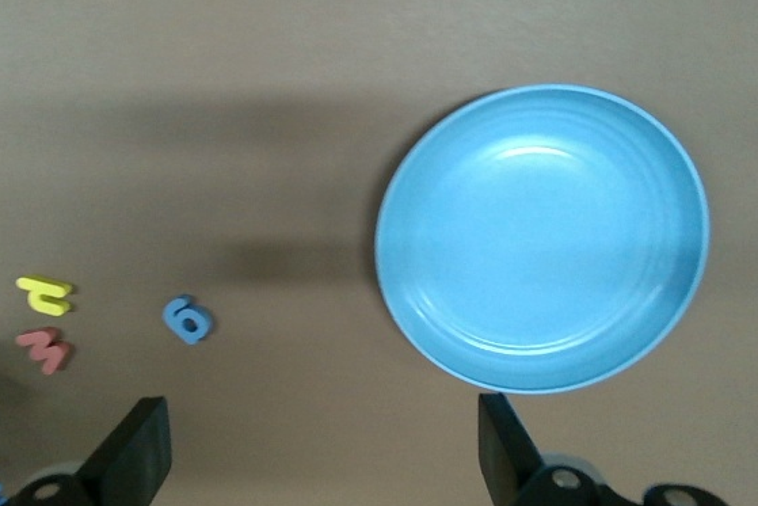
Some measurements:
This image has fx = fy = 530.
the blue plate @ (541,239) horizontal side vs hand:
right
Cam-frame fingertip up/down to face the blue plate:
up
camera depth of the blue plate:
33.5 cm
